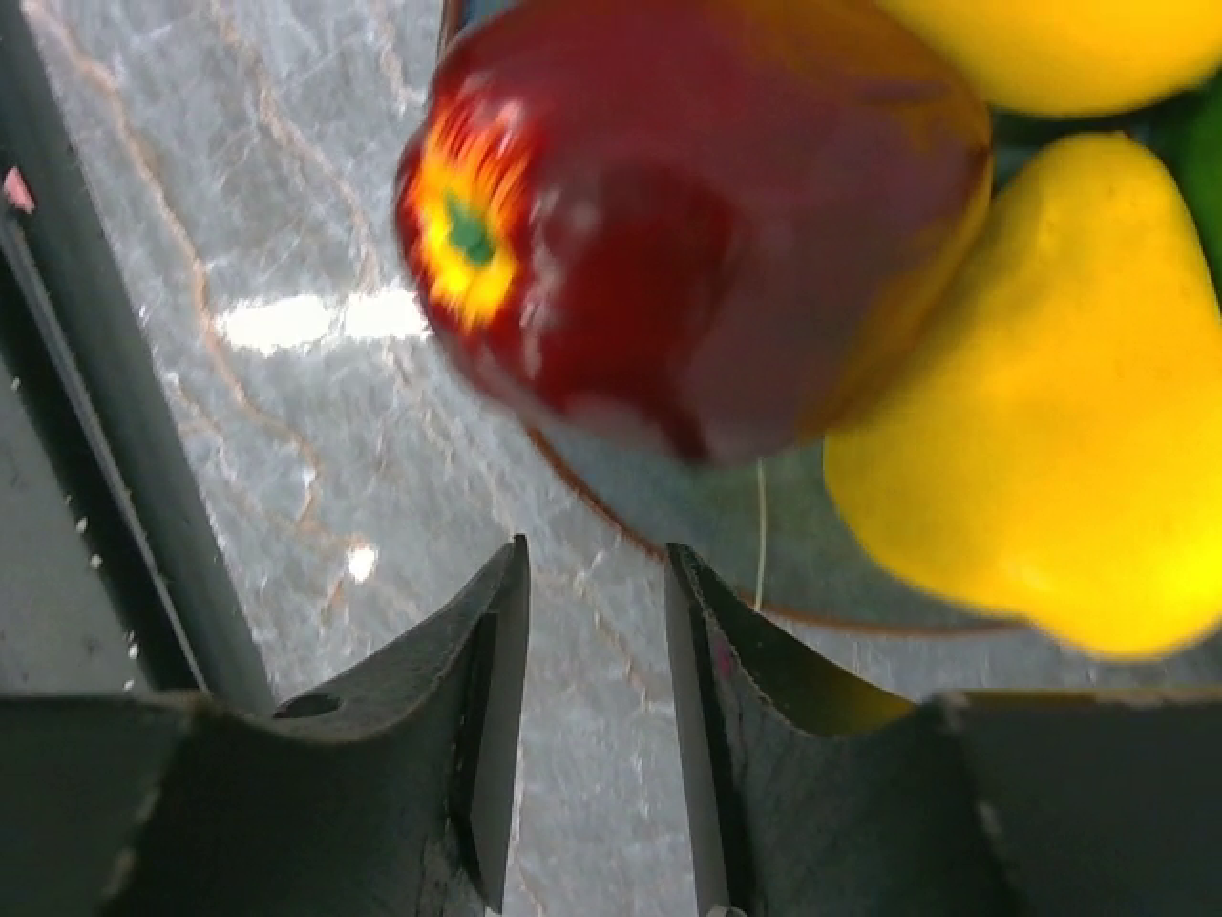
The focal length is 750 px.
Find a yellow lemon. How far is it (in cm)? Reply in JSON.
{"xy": [1032, 440], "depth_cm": 11.2}
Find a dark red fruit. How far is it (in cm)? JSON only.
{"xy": [688, 211], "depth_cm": 8.4}
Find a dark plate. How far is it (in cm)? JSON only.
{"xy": [707, 507], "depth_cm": 18.0}
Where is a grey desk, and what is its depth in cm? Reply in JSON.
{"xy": [287, 381], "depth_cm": 18.7}
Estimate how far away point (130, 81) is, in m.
0.157
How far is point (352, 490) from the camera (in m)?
0.200
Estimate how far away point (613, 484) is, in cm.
17.6
